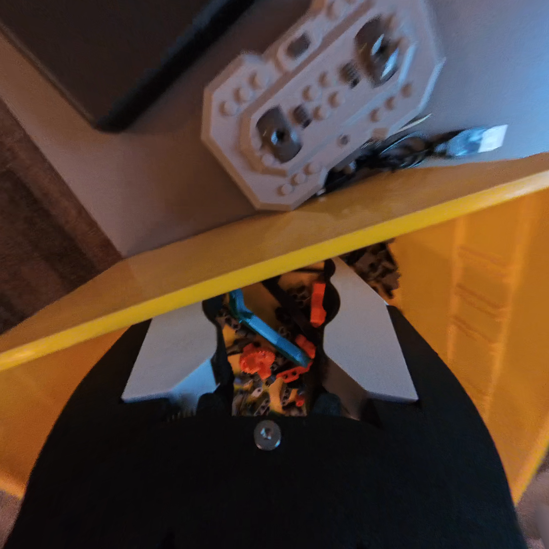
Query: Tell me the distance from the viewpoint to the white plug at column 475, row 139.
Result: 13.8 centimeters
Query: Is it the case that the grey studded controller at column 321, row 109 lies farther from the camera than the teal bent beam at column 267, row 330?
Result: no
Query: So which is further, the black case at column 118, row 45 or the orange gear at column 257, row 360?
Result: the orange gear
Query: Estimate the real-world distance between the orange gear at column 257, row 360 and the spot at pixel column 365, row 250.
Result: 11.6 centimeters
